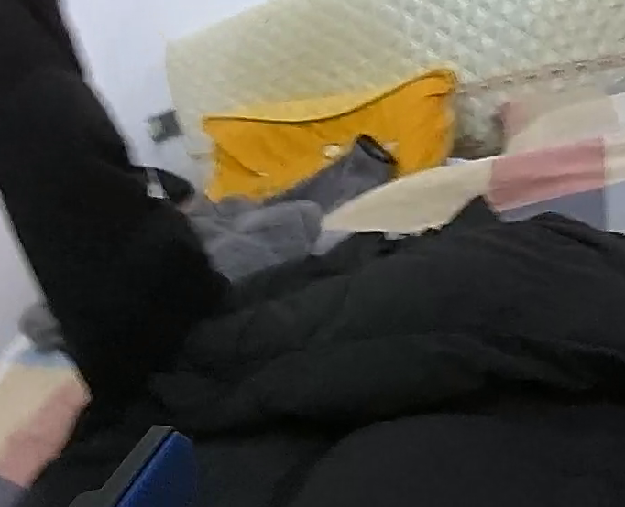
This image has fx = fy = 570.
> Tell me which of the spot at pixel (598, 432) and the yellow pillow at (328, 134) is more distant from the lens.
the yellow pillow at (328, 134)
> How far are the spot at pixel (330, 321) and the spot at pixel (598, 432) from each other? Round it. Don't use digits.
twenty-three centimetres
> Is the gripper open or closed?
Can't tell from this view
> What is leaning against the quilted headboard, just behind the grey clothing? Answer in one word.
Pillow
> am i right that the black jacket at (428, 352) is further from camera than the spot at pixel (531, 201)
Write 1 for yes and 0 for no.
0
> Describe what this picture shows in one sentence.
A large black garment is spread across a bed with checked bedding, with grey clothing, a yellow pillow and a pale quilted headboard behind it, and a blue and black object at the bottom edge.
